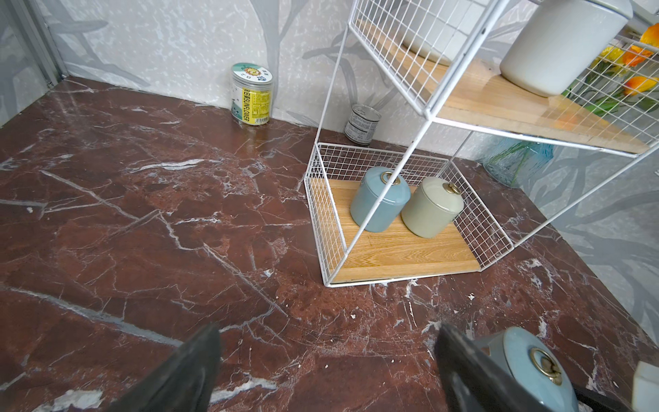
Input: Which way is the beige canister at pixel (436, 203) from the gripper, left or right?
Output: Right
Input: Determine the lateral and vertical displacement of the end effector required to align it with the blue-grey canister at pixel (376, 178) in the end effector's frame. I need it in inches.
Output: 2.9 inches to the right; 1.4 inches down
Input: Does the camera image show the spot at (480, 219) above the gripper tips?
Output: Yes
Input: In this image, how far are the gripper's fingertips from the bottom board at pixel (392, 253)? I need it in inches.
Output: 11.8 inches
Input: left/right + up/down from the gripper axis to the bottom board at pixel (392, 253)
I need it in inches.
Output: 4.1 inches to the right; 5.8 inches down
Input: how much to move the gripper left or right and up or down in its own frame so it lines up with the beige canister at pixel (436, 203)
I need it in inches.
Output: 6.7 inches to the right; 2.9 inches down
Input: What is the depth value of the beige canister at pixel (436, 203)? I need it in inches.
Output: 14.3 inches
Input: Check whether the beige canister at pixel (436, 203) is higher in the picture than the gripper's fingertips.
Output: Yes
